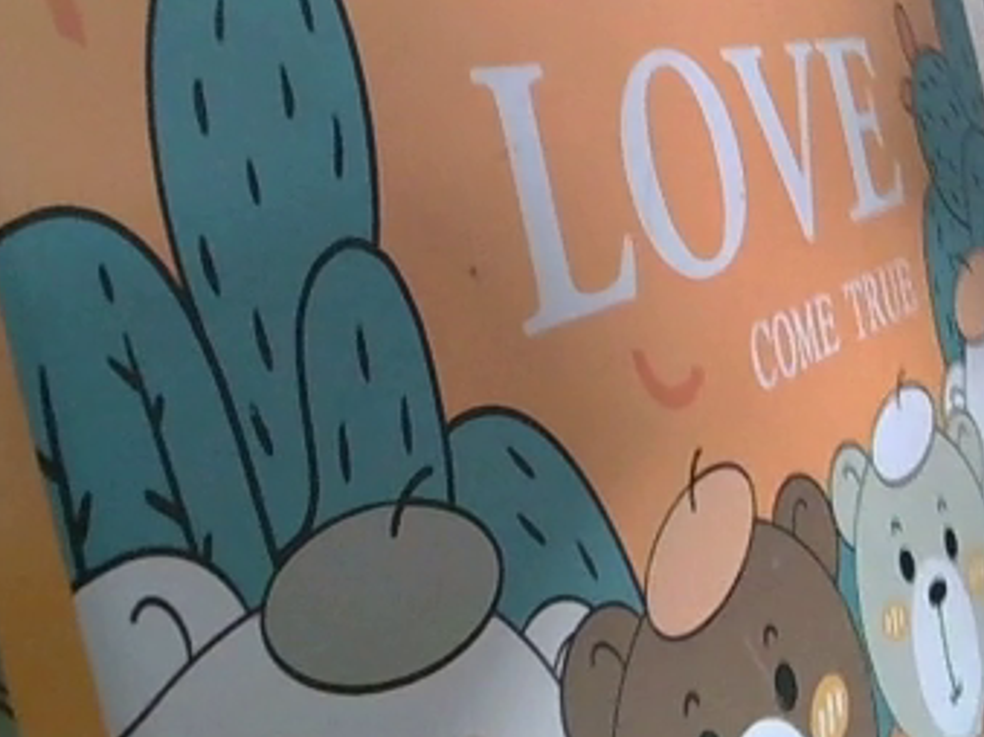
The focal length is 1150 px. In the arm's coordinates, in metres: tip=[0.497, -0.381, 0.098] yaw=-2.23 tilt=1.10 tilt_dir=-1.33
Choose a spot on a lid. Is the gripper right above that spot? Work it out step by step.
Lid: at (547, 219)
Where the gripper would land: (507, 672)
Error right in the image ≈ 0.001 m
Error up in the image ≈ 0.038 m
Image right, in the arm's axes = (cos(yaw), sin(yaw)) = (cos(-2.23), sin(-2.23)) = (-0.612, -0.790)
Image up, in the arm's axes = (-sin(yaw), cos(yaw)) = (0.790, -0.612)
Move = error right × image right + error up × image up = 0.001 × (-0.612, -0.790) + 0.038 × (0.790, -0.612) = (0.029, -0.024) m
New position = tip + move = (0.497, -0.381) + (0.029, -0.024) = (0.526, -0.405) m
Distance to move = √(0.029² + (-0.024)²) = 0.038 m
Lined up (within 0.02 m)? 0.038 ≥ 0.02, so no
